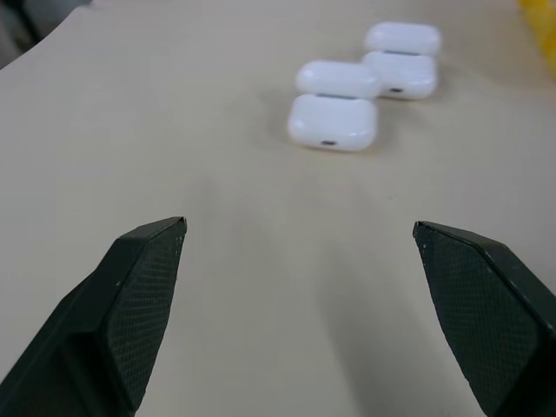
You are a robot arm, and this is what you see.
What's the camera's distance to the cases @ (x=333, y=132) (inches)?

Depth: 8 in.

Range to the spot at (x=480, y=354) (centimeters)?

Close to 7 cm.

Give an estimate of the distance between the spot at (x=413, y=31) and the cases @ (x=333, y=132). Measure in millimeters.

approx 104 mm

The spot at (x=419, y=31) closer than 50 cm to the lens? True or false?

true

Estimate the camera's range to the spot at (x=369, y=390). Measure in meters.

The spot at (x=369, y=390) sits about 0.12 m away.

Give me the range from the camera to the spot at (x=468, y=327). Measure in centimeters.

The spot at (x=468, y=327) sits about 7 cm away.

